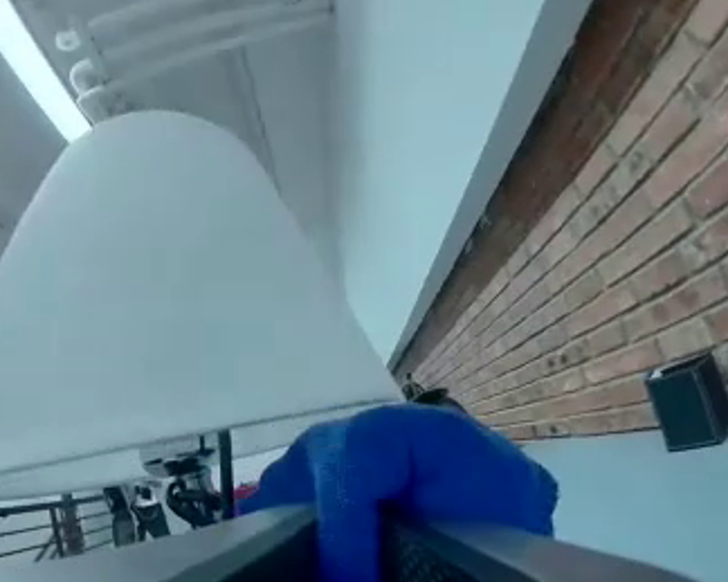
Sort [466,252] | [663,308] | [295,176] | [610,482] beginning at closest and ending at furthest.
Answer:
1. [610,482]
2. [663,308]
3. [466,252]
4. [295,176]

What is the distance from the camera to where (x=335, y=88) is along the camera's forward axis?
1868 mm

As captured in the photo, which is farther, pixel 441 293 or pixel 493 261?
pixel 441 293

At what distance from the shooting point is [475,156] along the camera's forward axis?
30.21 inches

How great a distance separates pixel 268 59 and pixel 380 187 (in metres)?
1.232

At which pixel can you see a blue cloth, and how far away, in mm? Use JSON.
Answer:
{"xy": [403, 468], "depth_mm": 86}

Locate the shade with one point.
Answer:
(156, 308)

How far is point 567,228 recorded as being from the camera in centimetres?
70.8

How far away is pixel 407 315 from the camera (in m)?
1.698

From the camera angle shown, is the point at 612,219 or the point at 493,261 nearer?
the point at 612,219

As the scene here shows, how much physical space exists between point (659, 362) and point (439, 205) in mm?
719

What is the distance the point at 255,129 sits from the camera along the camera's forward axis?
2.482 m

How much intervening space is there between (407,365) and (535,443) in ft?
5.277

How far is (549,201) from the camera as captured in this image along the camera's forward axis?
29.40 inches

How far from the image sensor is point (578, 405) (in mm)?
761

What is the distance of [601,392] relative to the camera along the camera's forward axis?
2.226 ft

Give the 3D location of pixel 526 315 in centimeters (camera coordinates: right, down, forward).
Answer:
(47.3, 6.3, 93.5)

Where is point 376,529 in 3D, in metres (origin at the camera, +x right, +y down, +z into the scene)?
(0.004, 0.065, 0.079)

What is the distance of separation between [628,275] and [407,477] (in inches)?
27.56
